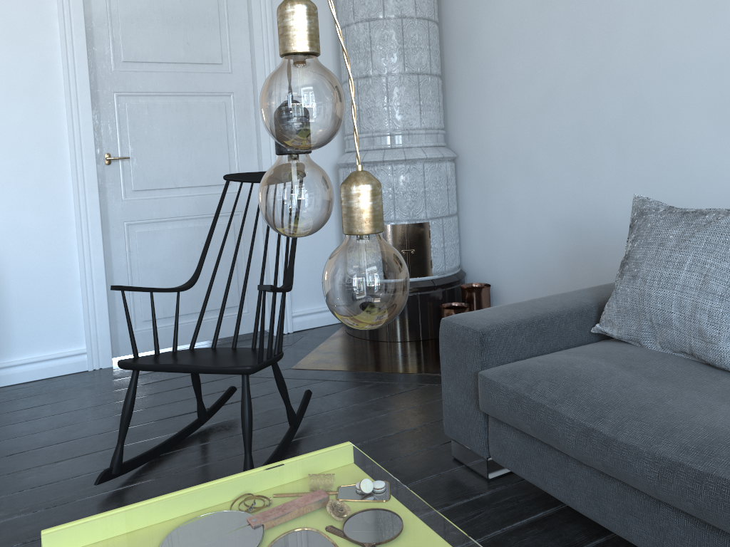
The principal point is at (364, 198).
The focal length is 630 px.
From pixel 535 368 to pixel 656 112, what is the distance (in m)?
1.37

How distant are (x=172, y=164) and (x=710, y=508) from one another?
308 cm

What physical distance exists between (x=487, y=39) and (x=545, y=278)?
135 centimetres

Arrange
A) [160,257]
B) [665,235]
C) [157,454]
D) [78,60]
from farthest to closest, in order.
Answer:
[160,257] → [78,60] → [157,454] → [665,235]

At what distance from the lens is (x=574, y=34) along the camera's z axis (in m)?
2.96

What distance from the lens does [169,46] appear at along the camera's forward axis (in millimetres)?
3589

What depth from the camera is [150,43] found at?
354 centimetres

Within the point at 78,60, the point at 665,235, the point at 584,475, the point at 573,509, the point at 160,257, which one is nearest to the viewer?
the point at 584,475

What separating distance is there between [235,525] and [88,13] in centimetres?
841

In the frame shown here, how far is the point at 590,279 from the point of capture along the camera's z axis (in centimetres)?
299

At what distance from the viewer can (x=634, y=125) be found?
272cm

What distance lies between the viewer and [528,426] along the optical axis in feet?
5.54

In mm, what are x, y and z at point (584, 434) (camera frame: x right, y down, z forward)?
(534, 572, 1524)

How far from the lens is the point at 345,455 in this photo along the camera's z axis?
1037 cm

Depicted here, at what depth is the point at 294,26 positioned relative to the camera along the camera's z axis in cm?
52

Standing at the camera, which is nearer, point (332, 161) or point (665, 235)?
point (665, 235)

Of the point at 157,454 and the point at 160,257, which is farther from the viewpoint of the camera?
the point at 160,257

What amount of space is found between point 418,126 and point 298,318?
141cm

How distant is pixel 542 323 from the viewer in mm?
2022

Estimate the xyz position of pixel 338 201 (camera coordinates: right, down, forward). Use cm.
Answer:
(-17, 2, 406)

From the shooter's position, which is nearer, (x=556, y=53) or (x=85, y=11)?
(x=556, y=53)

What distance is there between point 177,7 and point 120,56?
0.44 meters

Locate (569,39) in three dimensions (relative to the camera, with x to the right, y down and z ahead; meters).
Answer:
(0.98, -0.76, 3.00)
